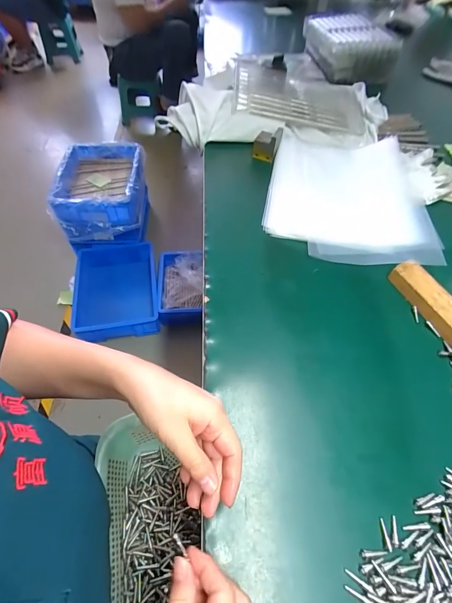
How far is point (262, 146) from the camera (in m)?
0.61
